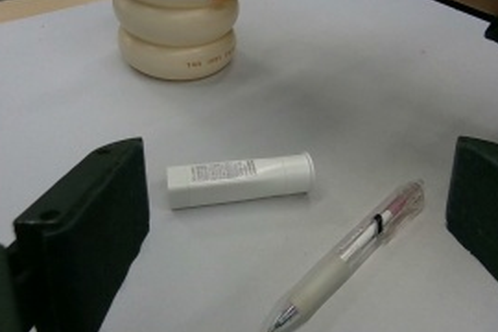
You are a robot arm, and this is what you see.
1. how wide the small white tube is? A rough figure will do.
2 cm, roughly.
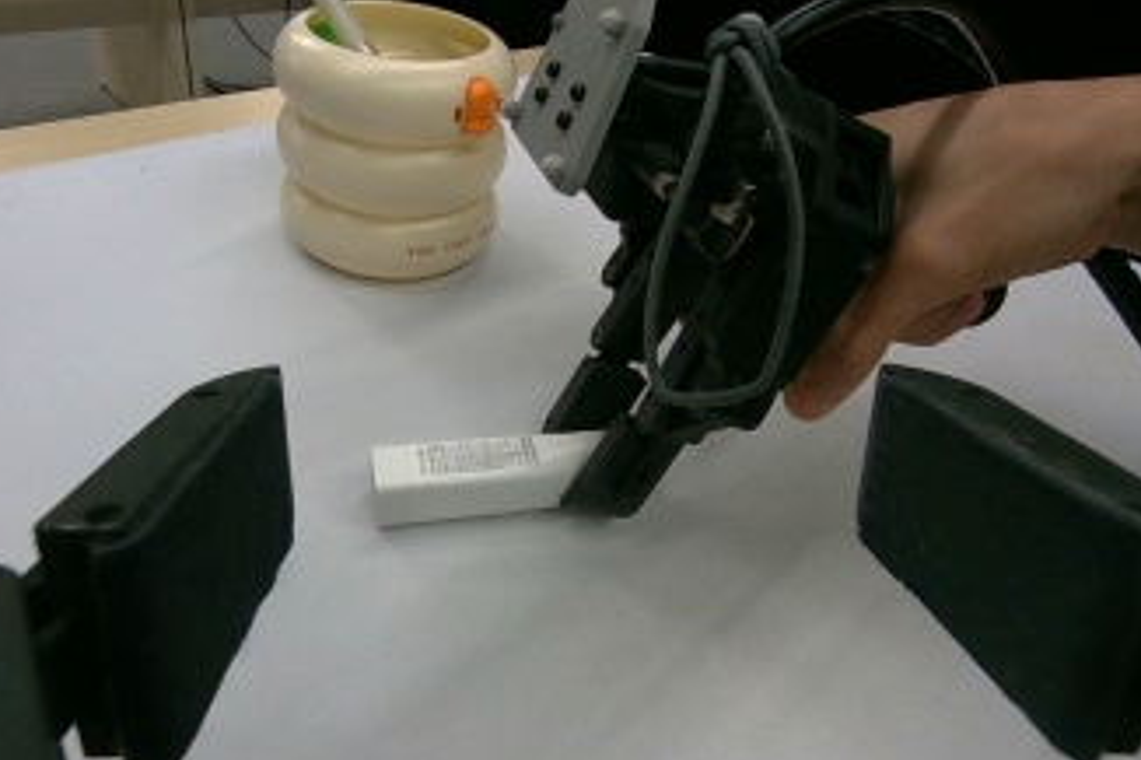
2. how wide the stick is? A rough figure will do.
2 cm, roughly.
